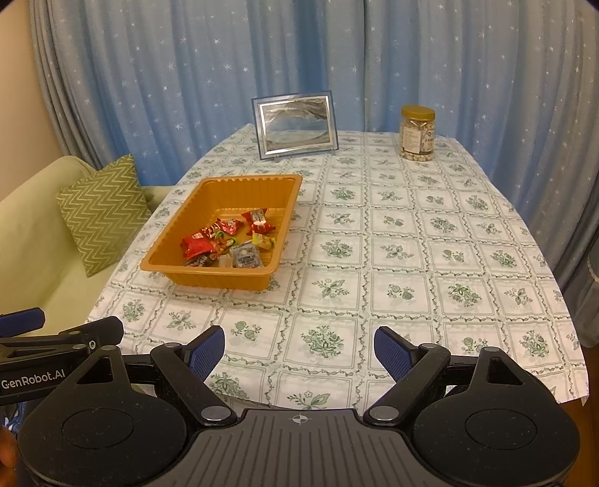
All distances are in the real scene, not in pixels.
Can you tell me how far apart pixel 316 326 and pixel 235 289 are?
137 mm

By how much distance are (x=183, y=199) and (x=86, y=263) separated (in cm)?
69.5

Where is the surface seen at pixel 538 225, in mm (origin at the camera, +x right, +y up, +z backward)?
(1199, 117, -1071)

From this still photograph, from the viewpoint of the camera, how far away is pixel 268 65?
872mm

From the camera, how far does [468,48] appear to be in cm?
68.2

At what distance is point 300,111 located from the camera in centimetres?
72.5

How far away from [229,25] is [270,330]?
99.5 cm

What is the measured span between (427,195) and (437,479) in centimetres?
62.0

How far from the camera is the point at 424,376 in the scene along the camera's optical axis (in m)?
0.069

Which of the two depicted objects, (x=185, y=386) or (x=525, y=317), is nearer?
(x=185, y=386)

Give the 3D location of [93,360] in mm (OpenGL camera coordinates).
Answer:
(-67, -37, -70)

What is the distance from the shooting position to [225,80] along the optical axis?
916 millimetres

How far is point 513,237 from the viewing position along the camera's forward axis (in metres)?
0.454

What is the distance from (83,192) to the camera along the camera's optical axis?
901 mm

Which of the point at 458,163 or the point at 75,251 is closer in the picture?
the point at 458,163

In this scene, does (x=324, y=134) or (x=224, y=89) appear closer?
(x=324, y=134)

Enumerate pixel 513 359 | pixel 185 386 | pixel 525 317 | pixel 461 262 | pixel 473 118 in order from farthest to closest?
pixel 473 118, pixel 461 262, pixel 525 317, pixel 513 359, pixel 185 386

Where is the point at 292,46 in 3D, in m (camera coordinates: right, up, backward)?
(-0.024, 0.681, -0.819)

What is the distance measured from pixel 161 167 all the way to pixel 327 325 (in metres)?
1.235

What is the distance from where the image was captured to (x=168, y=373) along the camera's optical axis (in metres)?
0.069

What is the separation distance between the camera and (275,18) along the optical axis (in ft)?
2.446

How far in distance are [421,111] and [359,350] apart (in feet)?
2.097

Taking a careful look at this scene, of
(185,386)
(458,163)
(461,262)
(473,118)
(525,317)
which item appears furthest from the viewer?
(473,118)
